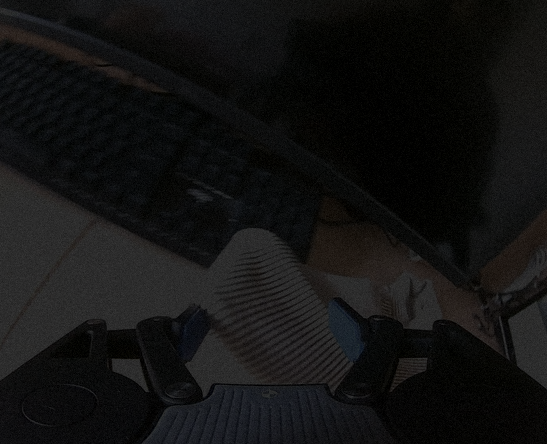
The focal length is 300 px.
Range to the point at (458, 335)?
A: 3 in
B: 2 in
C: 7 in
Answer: A: 3 in
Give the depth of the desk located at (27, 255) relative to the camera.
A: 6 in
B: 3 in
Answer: A: 6 in
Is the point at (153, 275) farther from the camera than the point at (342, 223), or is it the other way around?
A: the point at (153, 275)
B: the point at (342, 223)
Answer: B: the point at (342, 223)
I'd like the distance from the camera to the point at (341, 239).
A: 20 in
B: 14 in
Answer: B: 14 in
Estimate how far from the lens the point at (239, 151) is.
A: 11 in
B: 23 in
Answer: A: 11 in
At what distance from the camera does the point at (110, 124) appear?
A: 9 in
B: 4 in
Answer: A: 9 in
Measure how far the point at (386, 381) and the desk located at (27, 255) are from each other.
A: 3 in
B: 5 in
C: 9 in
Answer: C: 9 in
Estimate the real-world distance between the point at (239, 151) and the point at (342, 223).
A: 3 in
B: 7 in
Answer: B: 7 in
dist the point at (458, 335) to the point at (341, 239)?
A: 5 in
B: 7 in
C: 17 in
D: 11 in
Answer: D: 11 in
